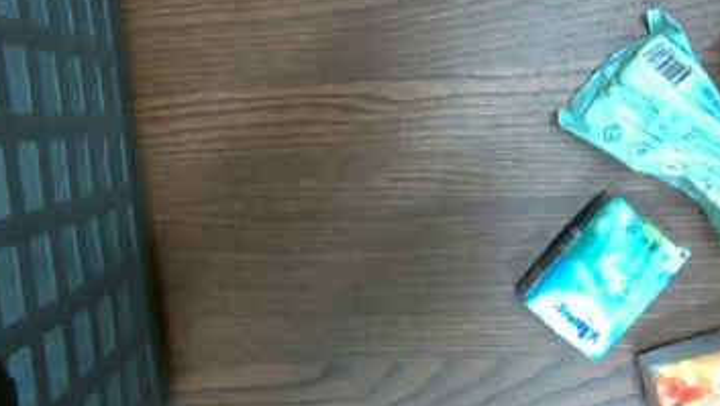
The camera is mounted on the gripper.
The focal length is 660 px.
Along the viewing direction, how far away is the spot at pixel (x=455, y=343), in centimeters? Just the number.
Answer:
38.6
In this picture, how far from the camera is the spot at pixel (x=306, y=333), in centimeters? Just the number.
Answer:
39.6
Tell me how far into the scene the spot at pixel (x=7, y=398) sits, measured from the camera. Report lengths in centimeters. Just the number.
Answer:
8.6
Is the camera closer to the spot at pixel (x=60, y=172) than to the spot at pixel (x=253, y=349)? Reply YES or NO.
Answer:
YES
